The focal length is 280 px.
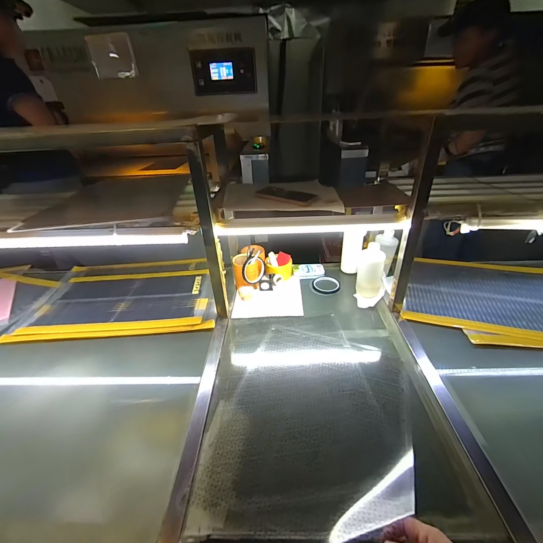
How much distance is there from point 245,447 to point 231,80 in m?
2.46

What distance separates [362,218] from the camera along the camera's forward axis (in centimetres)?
69.2

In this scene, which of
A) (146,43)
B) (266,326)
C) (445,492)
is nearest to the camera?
(445,492)

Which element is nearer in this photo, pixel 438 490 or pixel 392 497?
pixel 392 497

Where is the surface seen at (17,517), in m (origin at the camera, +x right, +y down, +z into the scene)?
(-0.446, 0.432, 0.488)

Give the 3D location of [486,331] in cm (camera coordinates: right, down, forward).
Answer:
(57.4, 16.0, 73.7)

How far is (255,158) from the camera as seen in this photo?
1723 millimetres

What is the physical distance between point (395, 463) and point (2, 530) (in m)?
0.66

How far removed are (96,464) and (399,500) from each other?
0.65 metres

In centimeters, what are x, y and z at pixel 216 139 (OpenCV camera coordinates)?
(-16.5, -39.8, 82.6)

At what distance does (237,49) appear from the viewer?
2.00 metres

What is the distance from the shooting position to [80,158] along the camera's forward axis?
1661 millimetres

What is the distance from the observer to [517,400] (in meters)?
0.77

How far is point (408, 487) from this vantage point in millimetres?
415

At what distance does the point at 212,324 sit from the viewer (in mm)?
791

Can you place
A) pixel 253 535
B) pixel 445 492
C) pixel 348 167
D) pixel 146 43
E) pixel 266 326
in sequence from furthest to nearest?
pixel 146 43 → pixel 348 167 → pixel 266 326 → pixel 445 492 → pixel 253 535

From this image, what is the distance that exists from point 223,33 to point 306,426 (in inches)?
104.90

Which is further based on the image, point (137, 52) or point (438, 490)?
point (137, 52)

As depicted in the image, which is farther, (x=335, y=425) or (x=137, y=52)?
(x=137, y=52)

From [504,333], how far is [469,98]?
4.296ft

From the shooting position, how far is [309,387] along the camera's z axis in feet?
2.01

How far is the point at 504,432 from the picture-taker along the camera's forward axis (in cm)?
80.8

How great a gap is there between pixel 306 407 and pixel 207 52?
2449 millimetres
